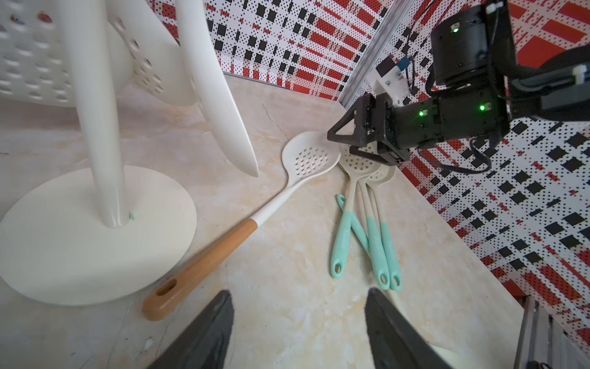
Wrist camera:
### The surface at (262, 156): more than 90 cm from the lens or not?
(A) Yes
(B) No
B

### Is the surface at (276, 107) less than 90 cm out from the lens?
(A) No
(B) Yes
B

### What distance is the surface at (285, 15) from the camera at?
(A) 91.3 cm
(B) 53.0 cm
B

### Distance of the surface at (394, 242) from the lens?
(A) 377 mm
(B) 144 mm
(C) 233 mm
A

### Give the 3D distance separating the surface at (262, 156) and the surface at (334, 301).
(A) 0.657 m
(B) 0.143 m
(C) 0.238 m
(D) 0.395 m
C

